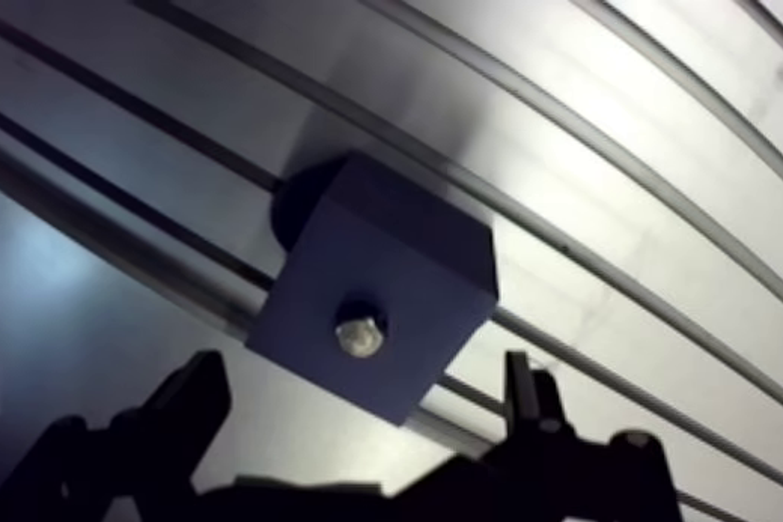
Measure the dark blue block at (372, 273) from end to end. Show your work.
Actual span ≈ 9.5 cm
Edge pixels: (311, 381), (422, 188)
Span in pixels = √((422 − 311)² + (381 − 188)²) = 223 px
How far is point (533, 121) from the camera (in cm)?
24.7
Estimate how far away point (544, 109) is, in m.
0.251
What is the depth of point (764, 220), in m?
0.267
